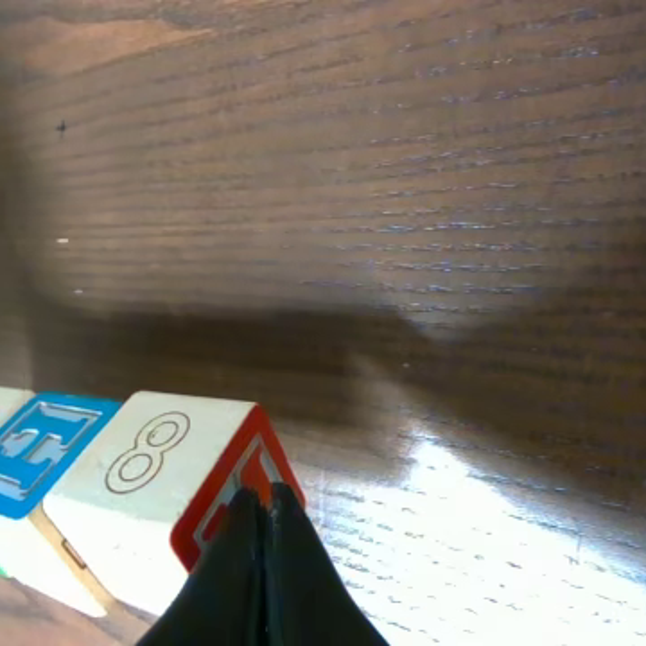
Question: Identify whether the blocks at (40, 456) is left or right of the gripper in the image.
Answer: Relative to the end effector, the blocks at (40, 456) falls on the left.

Question: How far forward, along the gripper's axis, is the blocks at (40, 456) from the tips of the jaws?
Answer: Along where the gripper points, the separation between its tips and the blocks at (40, 456) is 20 mm.

